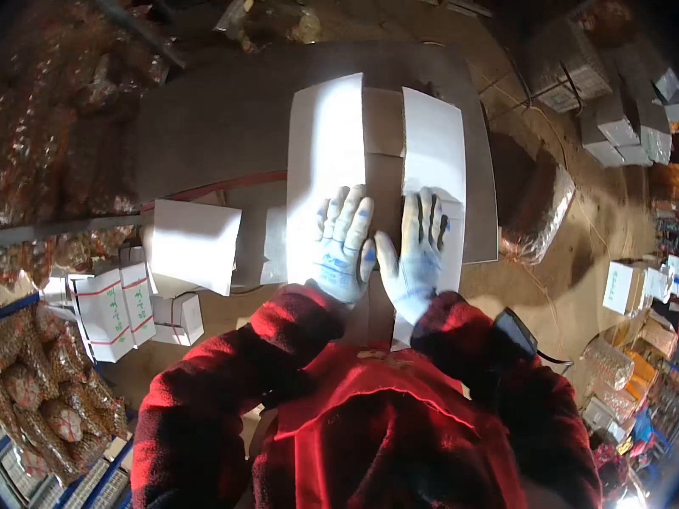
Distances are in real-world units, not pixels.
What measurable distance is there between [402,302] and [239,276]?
395 millimetres

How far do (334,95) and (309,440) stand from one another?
1.230ft

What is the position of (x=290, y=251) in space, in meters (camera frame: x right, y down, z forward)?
(-0.072, -0.005, 0.378)

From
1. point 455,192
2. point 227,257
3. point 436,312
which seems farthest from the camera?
point 227,257

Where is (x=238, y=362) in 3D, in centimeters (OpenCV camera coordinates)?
(-11.5, 12.3, 26.4)

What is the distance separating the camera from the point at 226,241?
51.2 cm

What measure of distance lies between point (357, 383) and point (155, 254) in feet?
1.94

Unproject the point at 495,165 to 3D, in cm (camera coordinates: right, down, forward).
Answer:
(91.3, -53.2, 126.1)

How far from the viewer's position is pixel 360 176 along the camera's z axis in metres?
0.31

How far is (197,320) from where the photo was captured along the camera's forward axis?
130.2 centimetres

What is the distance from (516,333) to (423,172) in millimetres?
239

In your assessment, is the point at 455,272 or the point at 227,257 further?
the point at 227,257

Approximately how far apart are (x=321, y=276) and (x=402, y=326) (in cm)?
14.5

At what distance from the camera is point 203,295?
1321mm

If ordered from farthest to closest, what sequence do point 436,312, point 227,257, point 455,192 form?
point 227,257, point 455,192, point 436,312

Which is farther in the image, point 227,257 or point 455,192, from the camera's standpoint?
point 227,257

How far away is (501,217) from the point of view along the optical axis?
1279 millimetres

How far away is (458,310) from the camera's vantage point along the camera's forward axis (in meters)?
0.29

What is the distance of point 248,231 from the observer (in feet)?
1.77

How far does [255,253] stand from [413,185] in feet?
1.21

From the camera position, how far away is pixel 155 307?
1.13 meters

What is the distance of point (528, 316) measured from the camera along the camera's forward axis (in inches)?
55.63
